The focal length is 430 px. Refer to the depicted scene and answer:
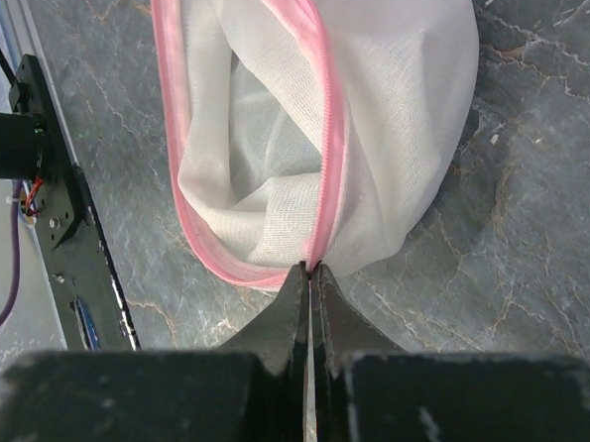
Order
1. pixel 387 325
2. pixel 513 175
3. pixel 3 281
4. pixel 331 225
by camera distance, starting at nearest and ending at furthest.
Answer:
1. pixel 331 225
2. pixel 513 175
3. pixel 387 325
4. pixel 3 281

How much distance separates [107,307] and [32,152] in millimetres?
166

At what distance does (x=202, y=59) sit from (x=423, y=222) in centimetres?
14.6

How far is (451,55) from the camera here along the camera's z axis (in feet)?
0.495

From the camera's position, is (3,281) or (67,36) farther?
(3,281)

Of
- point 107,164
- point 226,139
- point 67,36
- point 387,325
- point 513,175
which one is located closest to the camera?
point 513,175

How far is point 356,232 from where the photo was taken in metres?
0.147

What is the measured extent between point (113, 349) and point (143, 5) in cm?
27.8

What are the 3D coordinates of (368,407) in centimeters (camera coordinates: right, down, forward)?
(0.5, 1.4, 3.1)

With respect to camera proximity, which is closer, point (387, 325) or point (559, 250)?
point (559, 250)

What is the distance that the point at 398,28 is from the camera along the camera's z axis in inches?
5.72

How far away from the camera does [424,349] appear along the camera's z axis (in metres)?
0.186

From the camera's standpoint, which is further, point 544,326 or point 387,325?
point 387,325

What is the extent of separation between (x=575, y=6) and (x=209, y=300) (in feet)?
0.801

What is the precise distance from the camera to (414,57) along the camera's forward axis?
142 millimetres

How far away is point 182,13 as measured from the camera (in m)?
0.238

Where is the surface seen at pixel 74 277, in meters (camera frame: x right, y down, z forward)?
(-0.205, 0.053, 0.408)

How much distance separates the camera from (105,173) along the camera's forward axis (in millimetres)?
371

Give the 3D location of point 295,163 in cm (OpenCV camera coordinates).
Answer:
(0.0, -2.8, 21.1)

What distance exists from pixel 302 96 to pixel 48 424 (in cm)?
12.4

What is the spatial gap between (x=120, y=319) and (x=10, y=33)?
377mm

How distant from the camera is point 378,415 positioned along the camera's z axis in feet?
0.101

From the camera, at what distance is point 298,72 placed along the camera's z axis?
142mm
